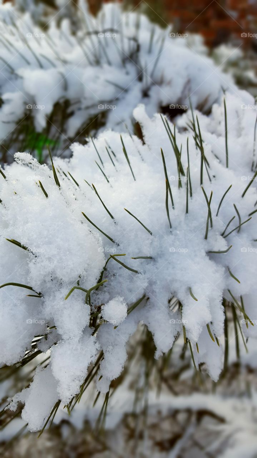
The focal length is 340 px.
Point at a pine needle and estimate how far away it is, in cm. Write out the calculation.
Position in the image: (226, 134)
Edges: (224, 97), (227, 167)
Apparent size = √((227 - 224)² + (167 - 97)²) = 70 px
Actual size ≈ 4.5 cm
Distance = focal length · actual size / apparent size = 340 · 4.5 / 70 = 21.9 cm
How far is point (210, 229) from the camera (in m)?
0.199
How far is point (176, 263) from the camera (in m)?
0.187
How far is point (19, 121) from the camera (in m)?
0.288
